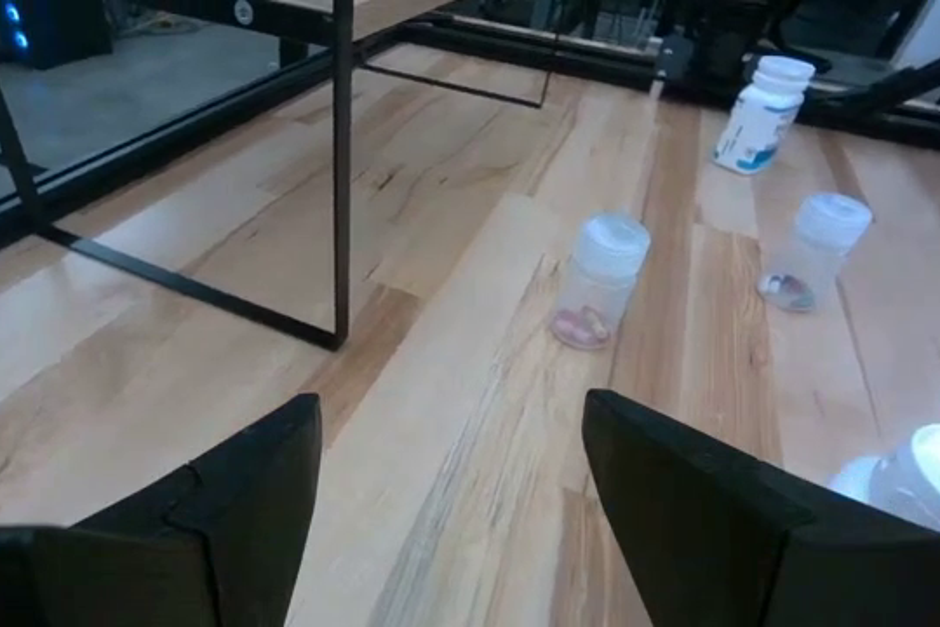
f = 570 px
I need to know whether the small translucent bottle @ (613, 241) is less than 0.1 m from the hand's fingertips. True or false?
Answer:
False
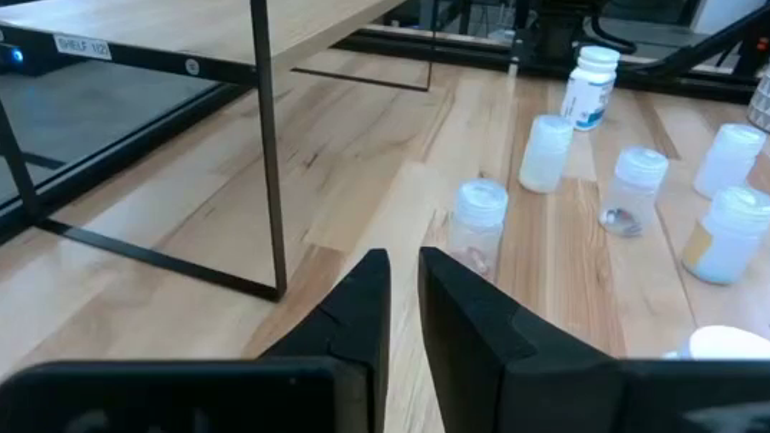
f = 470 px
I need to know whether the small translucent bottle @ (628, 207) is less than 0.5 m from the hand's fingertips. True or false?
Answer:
True
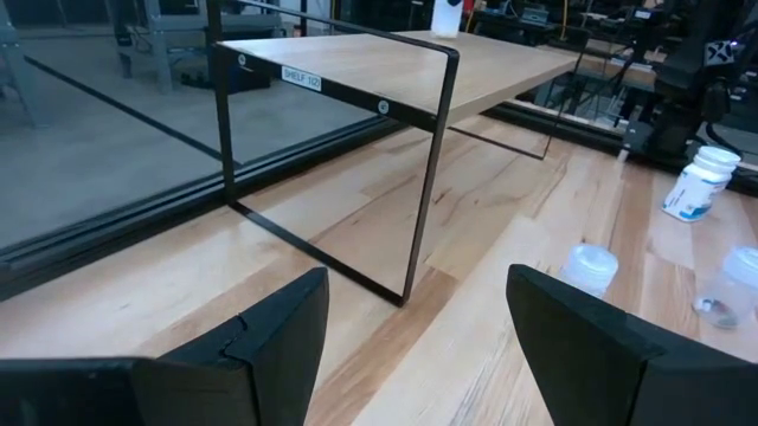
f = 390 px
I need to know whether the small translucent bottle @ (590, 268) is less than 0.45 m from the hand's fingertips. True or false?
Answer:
True
